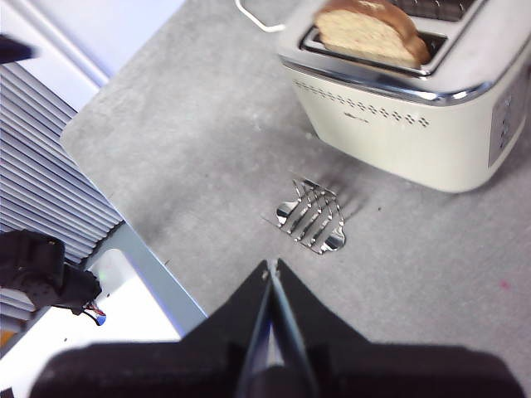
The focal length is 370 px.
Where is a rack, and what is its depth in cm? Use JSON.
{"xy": [311, 215], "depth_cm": 51.4}
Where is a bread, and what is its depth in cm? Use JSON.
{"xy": [369, 31], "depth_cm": 33.3}
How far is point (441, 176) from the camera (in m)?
0.409
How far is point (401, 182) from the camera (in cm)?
48.3
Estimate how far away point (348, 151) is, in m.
0.500
